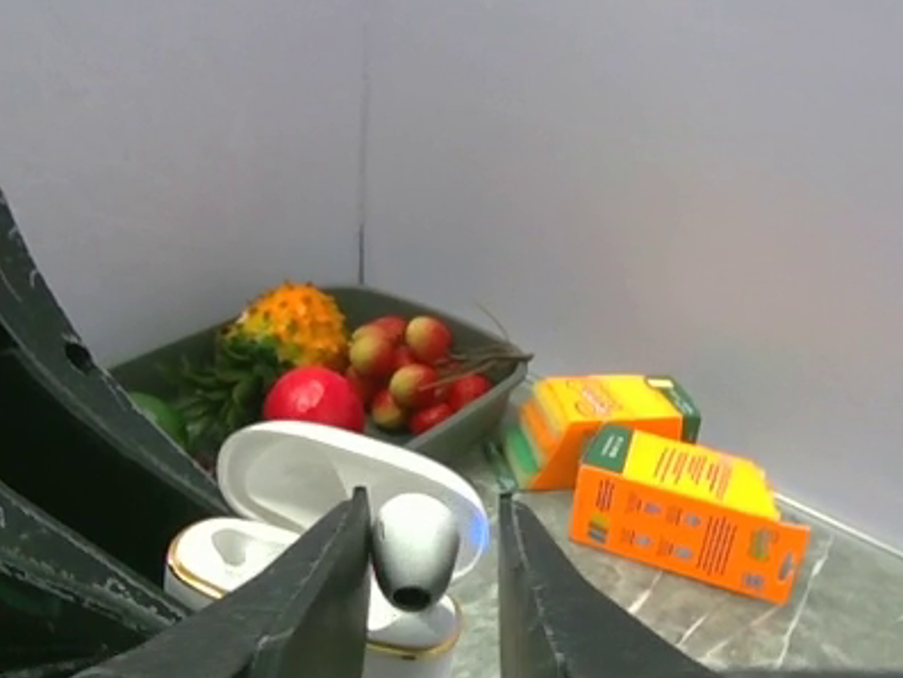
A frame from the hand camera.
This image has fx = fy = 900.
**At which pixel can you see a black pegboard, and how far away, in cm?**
I don't see the black pegboard anywhere in the frame.

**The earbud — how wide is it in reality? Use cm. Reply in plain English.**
Around 1.3 centimetres across.

